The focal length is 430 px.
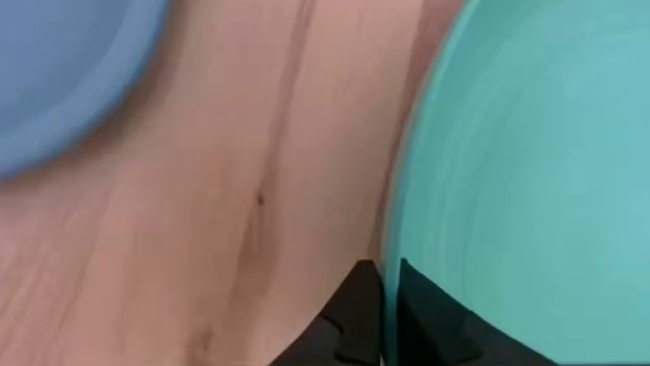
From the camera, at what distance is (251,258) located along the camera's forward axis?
0.491ft

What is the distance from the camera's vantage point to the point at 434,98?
117 millimetres

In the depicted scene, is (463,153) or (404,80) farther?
(404,80)

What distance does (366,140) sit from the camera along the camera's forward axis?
0.162 meters

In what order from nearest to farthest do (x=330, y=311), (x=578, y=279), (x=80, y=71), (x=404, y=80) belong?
(x=330, y=311) < (x=80, y=71) < (x=578, y=279) < (x=404, y=80)

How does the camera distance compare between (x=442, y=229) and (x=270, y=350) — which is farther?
(x=270, y=350)

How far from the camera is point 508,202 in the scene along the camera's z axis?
0.132 meters

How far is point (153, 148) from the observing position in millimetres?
141

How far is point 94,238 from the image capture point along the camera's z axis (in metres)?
0.135

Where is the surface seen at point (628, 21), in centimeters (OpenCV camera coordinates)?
(9.8, -5.2, 13.6)

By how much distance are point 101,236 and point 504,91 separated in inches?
5.23

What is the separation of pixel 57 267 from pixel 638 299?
0.198m

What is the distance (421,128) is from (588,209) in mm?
72

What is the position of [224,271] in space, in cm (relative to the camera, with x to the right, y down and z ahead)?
(-3.5, 3.1, 14.7)

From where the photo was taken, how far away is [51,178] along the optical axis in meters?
0.132

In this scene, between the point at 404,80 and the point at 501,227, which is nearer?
the point at 501,227

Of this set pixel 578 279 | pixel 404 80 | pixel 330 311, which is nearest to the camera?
pixel 330 311

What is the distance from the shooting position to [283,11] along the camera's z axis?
154 millimetres

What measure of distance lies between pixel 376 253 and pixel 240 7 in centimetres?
10.2

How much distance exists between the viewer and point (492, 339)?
0.064m

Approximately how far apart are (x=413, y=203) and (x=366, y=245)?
0.158 ft

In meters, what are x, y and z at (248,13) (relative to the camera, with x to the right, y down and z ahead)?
(-0.027, -0.058, 0.150)
